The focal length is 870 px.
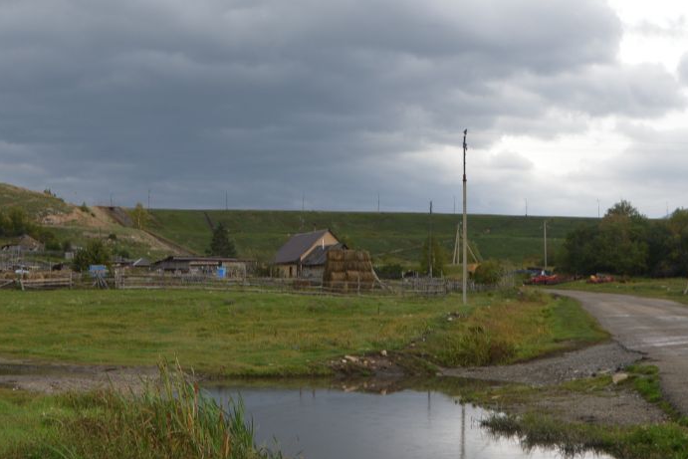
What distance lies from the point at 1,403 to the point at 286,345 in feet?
53.9

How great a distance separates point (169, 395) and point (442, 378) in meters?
16.7

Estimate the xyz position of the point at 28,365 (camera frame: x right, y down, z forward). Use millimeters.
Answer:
(-10659, 4615, 28056)

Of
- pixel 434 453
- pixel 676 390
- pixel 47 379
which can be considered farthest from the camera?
pixel 47 379

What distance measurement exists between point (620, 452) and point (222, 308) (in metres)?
36.9

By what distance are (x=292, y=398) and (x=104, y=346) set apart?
482 inches

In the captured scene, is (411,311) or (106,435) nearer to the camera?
(106,435)

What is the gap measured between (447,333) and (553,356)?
18.5ft

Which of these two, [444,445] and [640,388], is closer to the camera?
[444,445]

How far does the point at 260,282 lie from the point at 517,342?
39.4 metres

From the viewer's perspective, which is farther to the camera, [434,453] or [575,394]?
[575,394]

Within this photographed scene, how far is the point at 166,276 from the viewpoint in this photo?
237 feet

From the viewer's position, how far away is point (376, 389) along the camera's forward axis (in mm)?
26082

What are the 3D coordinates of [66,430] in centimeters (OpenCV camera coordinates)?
(-401, 291, 1200)

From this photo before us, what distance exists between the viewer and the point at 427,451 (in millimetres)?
16890

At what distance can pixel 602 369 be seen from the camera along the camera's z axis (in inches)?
1059

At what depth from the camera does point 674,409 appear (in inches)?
733

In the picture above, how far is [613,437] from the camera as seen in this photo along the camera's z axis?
55.7 feet

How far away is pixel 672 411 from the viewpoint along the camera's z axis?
60.7 feet

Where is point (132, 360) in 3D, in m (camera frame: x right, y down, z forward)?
(-7.38, 4.61, 29.54)

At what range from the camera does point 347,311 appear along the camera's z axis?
51.3m

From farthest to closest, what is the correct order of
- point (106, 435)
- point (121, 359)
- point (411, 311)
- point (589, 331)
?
point (411, 311) → point (589, 331) → point (121, 359) → point (106, 435)

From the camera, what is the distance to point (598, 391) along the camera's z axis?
906 inches
